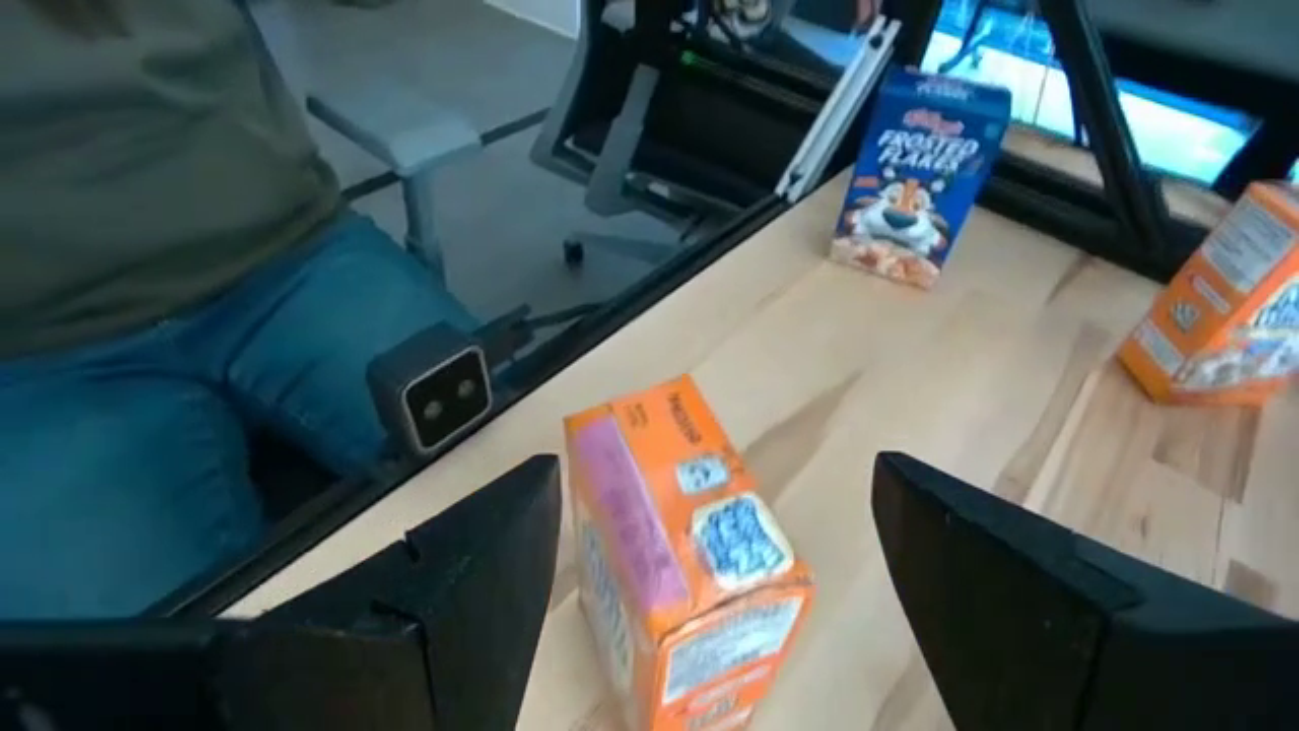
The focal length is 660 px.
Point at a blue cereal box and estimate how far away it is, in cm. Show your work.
Position in the image: (940, 118)
Edges: (889, 277), (951, 80)
Apparent span = sqrt((951 - 889)^2 + (277 - 80)^2) = 207 px
True span ≈ 12.6 cm
Distance from the camera = focal length * true span / apparent span = 660 * 12.6 / 207 = 40.2 cm
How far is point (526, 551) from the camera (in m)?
0.087
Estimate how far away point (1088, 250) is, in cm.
49.2
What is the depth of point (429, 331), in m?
0.298
